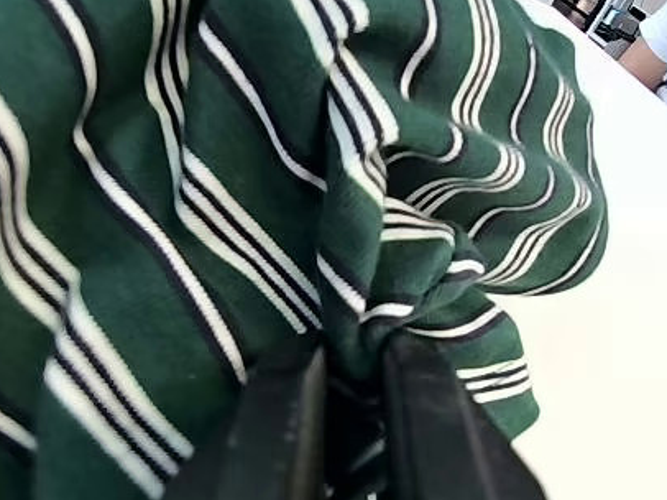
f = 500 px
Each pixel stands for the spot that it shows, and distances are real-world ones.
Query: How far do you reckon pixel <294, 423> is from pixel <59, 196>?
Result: 52 millimetres
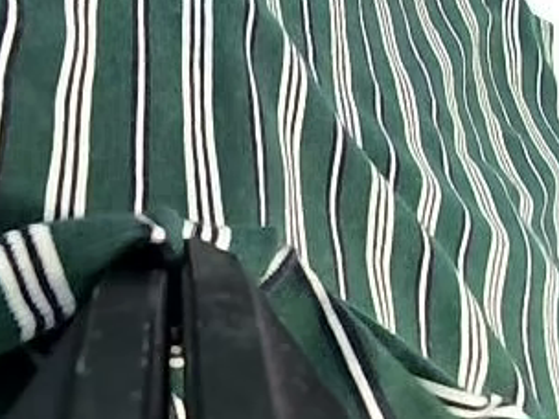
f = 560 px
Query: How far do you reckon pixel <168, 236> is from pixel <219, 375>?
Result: 34 millimetres
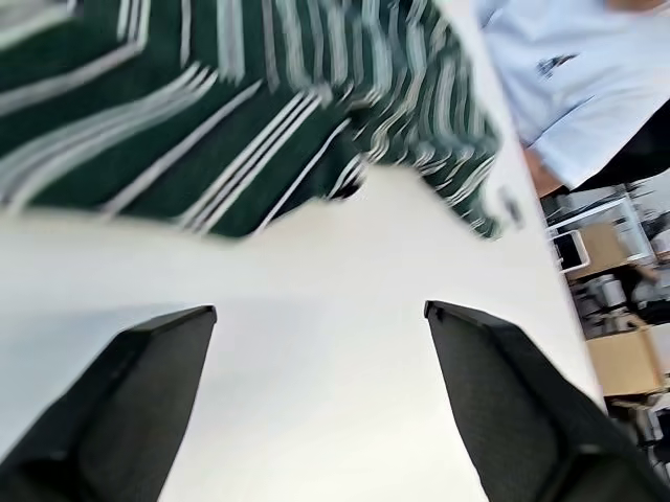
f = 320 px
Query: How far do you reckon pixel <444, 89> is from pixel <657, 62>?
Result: 595 millimetres
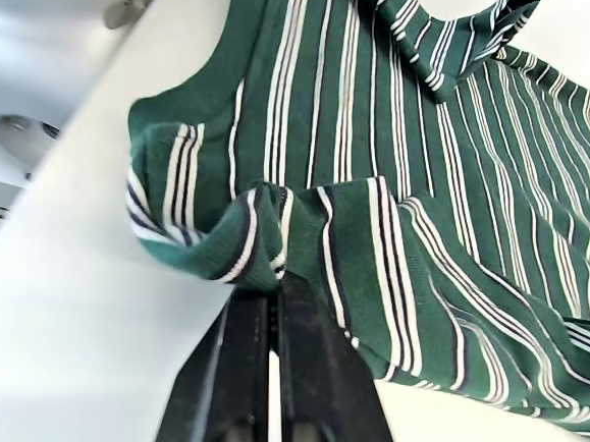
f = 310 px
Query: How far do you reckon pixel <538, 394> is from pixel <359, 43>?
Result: 203 millimetres
